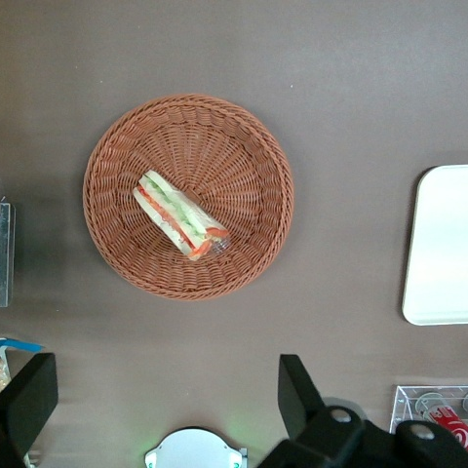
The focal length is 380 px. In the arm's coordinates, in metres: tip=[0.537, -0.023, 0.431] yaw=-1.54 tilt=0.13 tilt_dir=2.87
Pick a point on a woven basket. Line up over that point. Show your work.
Woven basket: at (250, 146)
Spot straight below the gripper: (199, 194)
Gap right in the picture ≈ 0.071 m
Gap up in the picture ≈ 0.068 m
Picture right, in the arm's axes = (cos(yaw), sin(yaw)) = (cos(-1.54), sin(-1.54)) = (0.031, -1.000)
Picture up, in the arm's axes = (-sin(yaw), cos(yaw)) = (1.000, 0.031)
Move = gap right × picture right + gap up × picture up = 0.071 × (0.031, -1.000) + 0.068 × (1.000, 0.031) = (0.070, -0.069) m
Goal = tip + move = (0.537, -0.023) + (0.070, -0.069) = (0.607, -0.092) m
Distance to move = √(0.070² + (-0.069)²) = 0.098 m
Lined up before moving (within 0.02 m)? 0.098 ≥ 0.02, so no
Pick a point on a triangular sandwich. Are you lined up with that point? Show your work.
Triangular sandwich: at (178, 215)
Spot straight below the gripper: (199, 194)
Gap right in the picture ≈ -0.024 m
Gap up in the picture ≈ -0.015 m
Picture right, in the arm's axes = (cos(yaw), sin(yaw)) = (cos(-1.54), sin(-1.54)) = (0.031, -1.000)
Picture up, in the arm's axes = (-sin(yaw), cos(yaw)) = (1.000, 0.031)
Move = gap right × picture right + gap up × picture up = -0.024 × (0.031, -1.000) + (-0.015) × (1.000, 0.031) = (-0.016, 0.024) m
Goal = tip + move = (0.537, -0.023) + (-0.016, 0.024) = (0.521, 0.001) m
Distance to move = √((-0.016)² + 0.024²) = 0.029 m
Lined up (within 0.02 m)? 0.029 ≥ 0.02, so no
